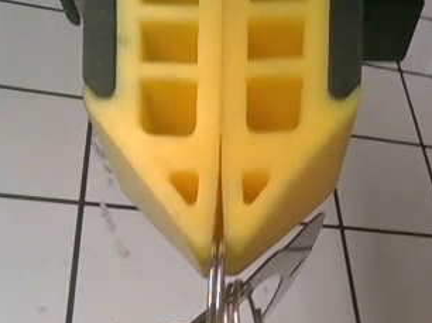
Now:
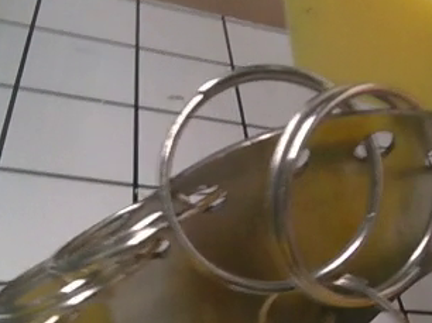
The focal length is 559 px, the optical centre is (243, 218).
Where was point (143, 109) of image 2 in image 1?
hidden
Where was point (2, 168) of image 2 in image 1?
out of view
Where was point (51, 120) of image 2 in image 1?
[15, 32]
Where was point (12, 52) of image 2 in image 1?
out of view
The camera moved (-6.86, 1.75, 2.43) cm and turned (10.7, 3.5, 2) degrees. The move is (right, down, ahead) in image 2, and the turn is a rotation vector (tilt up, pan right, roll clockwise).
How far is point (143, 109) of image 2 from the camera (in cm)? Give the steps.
Same point in image 1: hidden, so can't triangulate
Depth ≈ 49.2 cm
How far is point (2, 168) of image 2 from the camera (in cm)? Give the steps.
Same point in image 1: out of view, so can't triangulate
Depth ≈ 39.7 cm
